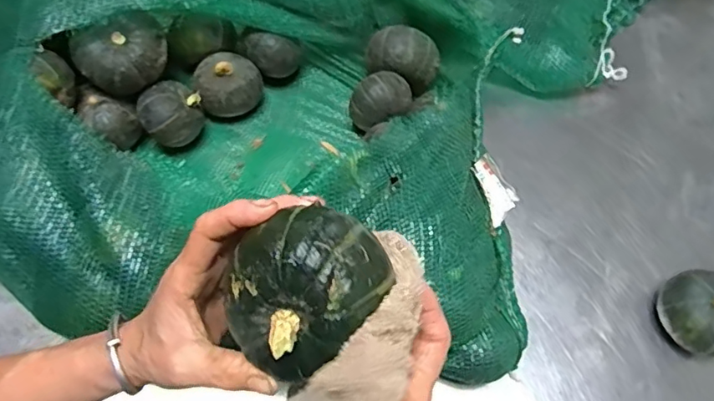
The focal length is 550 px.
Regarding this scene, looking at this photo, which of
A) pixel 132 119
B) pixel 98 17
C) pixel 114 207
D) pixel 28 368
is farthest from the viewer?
pixel 132 119

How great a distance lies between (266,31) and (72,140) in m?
0.276

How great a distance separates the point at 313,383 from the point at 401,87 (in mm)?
477

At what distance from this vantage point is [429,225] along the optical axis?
1.717 feet

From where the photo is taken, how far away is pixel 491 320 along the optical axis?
0.530 meters

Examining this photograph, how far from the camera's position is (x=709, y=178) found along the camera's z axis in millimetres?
728

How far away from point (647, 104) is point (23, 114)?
2.561 feet

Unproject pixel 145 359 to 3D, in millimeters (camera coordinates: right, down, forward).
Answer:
(-124, 93, 320)

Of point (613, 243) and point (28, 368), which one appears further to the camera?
point (613, 243)

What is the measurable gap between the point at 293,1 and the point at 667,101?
0.541 m

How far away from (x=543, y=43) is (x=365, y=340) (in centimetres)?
59.8

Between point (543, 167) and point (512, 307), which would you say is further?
point (543, 167)

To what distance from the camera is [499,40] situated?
0.645m

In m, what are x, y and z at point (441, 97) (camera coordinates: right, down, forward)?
(0.090, -0.110, 0.584)

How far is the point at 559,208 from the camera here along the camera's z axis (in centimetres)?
69.8

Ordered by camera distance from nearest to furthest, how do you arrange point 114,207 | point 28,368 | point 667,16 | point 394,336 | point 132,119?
point 394,336 → point 28,368 → point 114,207 → point 132,119 → point 667,16

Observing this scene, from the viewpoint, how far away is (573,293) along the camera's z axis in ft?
2.128

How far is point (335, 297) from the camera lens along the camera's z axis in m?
0.266

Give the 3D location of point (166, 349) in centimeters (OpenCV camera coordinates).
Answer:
(-10.7, 8.4, 30.8)

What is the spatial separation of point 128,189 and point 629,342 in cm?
57.1

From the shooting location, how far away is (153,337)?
0.315 metres

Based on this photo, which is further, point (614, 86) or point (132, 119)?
point (614, 86)

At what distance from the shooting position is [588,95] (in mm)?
786
